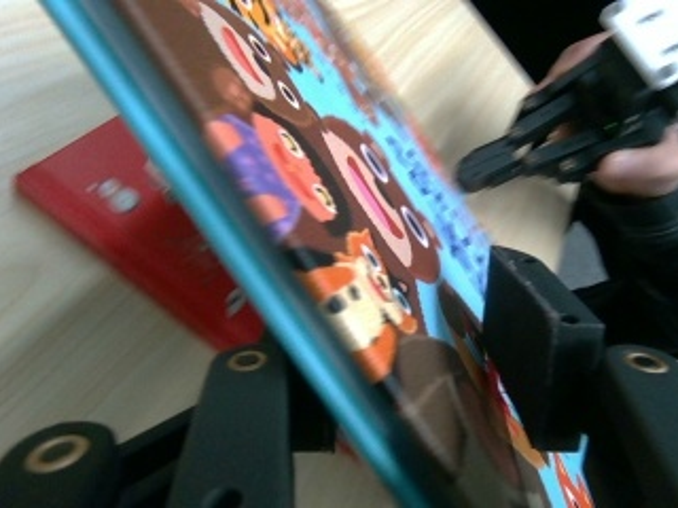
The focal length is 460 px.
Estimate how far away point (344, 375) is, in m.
0.063
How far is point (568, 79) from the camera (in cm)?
29.2
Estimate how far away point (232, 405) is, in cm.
6.1
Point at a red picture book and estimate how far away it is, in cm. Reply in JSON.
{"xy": [94, 185], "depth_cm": 16.9}
